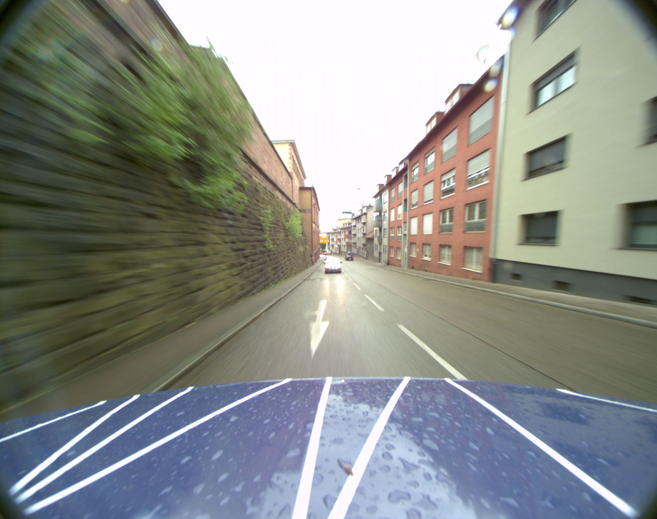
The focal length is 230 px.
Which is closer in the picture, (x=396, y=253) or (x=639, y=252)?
(x=639, y=252)

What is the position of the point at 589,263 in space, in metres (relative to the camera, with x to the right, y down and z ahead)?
(8.61, 0.06, 7.64)

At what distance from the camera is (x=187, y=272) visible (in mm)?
5449

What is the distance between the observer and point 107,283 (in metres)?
3.54

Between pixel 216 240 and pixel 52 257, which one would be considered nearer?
pixel 52 257

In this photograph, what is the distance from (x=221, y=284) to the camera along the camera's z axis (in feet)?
22.8

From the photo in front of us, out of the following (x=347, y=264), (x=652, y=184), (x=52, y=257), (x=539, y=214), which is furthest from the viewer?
(x=347, y=264)

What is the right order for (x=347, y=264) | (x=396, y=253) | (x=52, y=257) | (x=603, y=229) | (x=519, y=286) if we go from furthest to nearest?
(x=347, y=264) > (x=396, y=253) > (x=519, y=286) > (x=603, y=229) > (x=52, y=257)

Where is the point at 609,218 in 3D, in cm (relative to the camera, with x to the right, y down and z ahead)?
(859, -135, 708)

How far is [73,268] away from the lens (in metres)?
3.14

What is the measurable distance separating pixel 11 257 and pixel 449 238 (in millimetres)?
19321

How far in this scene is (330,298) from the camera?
9950 millimetres

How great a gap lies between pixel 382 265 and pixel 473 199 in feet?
79.4

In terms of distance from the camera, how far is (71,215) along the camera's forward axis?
127 inches

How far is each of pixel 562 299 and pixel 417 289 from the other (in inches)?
209

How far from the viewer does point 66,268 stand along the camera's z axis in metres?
3.05

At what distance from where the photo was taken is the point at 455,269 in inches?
647

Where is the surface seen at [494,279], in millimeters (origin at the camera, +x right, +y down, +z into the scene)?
(8686, 943, 12188)

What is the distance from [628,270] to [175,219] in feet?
40.6

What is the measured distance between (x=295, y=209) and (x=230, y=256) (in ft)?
73.1

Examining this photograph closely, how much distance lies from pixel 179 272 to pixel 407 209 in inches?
1051

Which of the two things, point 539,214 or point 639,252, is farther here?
point 539,214

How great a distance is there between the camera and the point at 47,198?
296 cm
